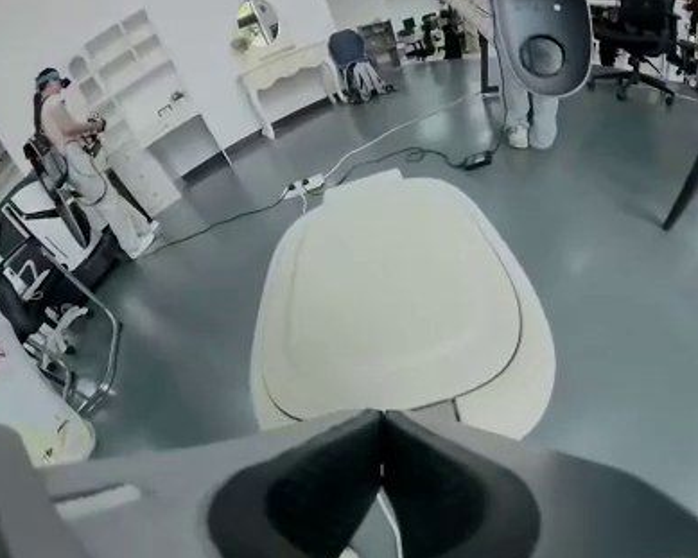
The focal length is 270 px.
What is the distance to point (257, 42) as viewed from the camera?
2388 millimetres

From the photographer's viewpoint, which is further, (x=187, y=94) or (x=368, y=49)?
(x=368, y=49)

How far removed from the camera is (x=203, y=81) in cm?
238.4

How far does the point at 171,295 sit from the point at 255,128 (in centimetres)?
258.1

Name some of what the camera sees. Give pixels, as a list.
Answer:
- bin lid (390, 296)

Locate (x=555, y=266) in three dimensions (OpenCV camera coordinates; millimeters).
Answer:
(523, -32, 572)

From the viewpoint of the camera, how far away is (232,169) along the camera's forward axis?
93.41 inches

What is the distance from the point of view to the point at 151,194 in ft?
7.62

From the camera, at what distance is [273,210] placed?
1349 mm

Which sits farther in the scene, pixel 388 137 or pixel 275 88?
pixel 275 88

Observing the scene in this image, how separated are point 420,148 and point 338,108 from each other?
76.47 inches

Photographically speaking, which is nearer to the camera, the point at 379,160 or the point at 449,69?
the point at 379,160

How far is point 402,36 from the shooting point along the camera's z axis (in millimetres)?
5187

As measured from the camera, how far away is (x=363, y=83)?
2.50m

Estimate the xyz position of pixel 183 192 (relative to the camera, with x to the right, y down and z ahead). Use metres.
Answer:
(-1.712, -0.871, 2.549)

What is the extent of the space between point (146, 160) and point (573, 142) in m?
3.19

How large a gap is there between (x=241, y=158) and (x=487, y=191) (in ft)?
8.11

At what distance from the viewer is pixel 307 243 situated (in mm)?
287
